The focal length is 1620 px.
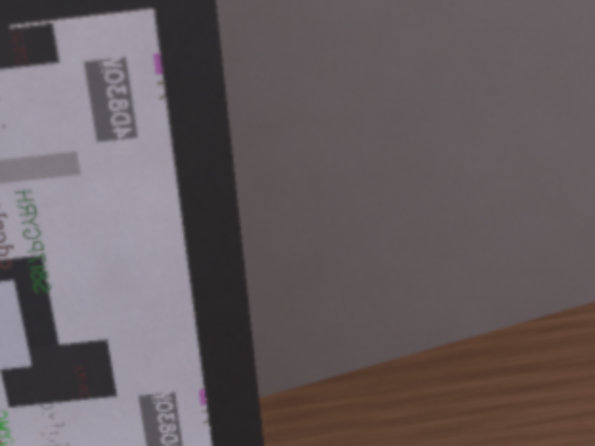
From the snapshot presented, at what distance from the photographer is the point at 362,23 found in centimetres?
34.9

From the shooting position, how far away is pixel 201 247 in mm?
254

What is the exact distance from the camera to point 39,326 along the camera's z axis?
25.9cm

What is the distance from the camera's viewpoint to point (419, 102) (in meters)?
0.369

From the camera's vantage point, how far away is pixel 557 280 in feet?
1.398

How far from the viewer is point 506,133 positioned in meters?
0.384

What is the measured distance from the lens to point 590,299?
436mm
